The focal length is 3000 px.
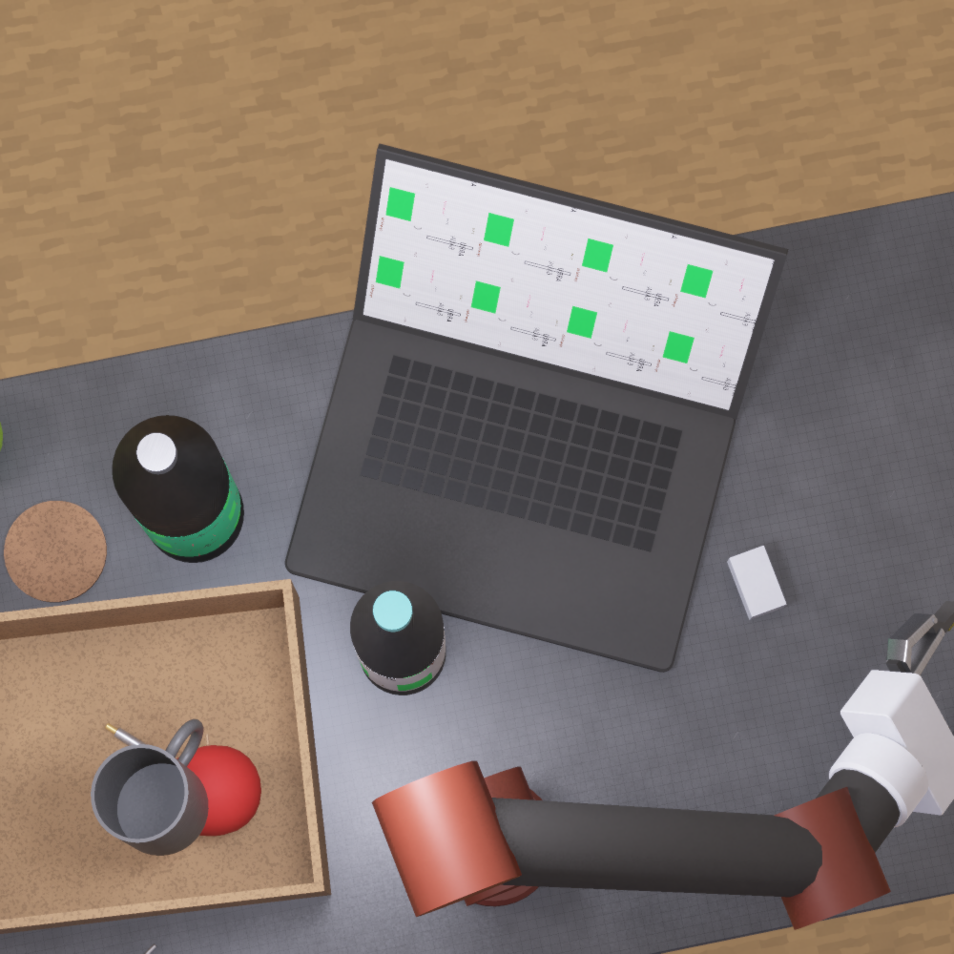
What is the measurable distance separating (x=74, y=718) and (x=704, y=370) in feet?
2.047

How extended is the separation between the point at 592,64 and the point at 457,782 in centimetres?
165.0

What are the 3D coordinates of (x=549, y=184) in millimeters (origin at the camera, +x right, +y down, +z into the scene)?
(87, -353, 3622)

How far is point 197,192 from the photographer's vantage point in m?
3.621

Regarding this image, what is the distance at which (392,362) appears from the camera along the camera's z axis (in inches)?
104.02

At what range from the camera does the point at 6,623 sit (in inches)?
98.89

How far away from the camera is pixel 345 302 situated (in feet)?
11.805

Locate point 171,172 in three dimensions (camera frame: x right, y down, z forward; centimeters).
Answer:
(-37.0, -36.9, 362.5)

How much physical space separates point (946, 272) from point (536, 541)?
17.32 inches

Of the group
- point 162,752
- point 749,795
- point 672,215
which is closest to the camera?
point 162,752

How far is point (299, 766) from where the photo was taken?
2594 millimetres

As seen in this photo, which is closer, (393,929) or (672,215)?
(393,929)

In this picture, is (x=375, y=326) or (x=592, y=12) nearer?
(x=375, y=326)

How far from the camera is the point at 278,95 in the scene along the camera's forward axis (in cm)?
364.1

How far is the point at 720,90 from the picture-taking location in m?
3.641

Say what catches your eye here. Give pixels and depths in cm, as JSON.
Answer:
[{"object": "plug", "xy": [123, 736], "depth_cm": 258.9}, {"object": "coaster", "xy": [55, 551], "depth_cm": 262.4}]

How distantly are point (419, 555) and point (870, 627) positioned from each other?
1.308ft

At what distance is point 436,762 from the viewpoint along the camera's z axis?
259.7cm
